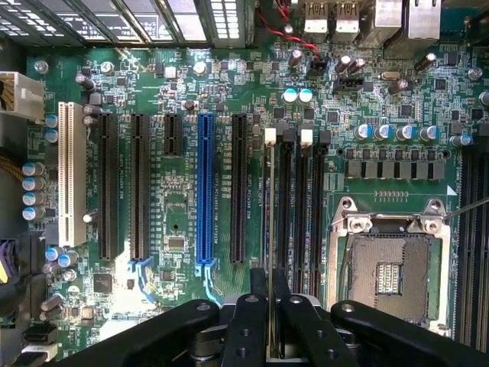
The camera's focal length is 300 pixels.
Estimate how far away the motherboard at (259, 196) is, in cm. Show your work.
True span: about 26.4 cm
Edge pixels: (42, 203), (459, 190)
Span in pixels = sqrt((459 - 42)^2 + (203 - 190)^2) = 417 px
Depth = focal length * true span / span in pixels = 300 * 26.4 / 417 = 19.0 cm
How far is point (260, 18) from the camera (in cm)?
17.4
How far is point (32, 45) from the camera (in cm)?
18.6
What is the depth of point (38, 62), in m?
0.185
